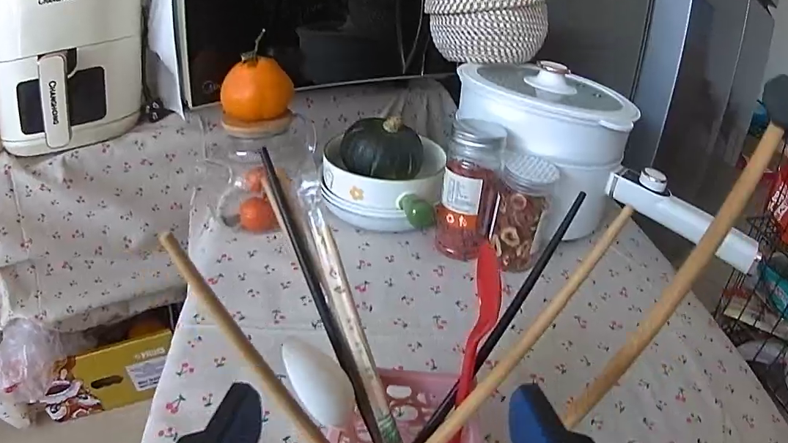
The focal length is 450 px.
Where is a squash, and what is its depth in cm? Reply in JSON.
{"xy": [380, 148], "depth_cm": 49.2}
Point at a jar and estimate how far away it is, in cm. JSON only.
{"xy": [478, 141], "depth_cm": 41.3}
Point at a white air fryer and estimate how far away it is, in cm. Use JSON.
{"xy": [67, 6], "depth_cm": 37.1}
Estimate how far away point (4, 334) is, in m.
0.453
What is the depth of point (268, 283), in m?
0.438
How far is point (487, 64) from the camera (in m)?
0.531
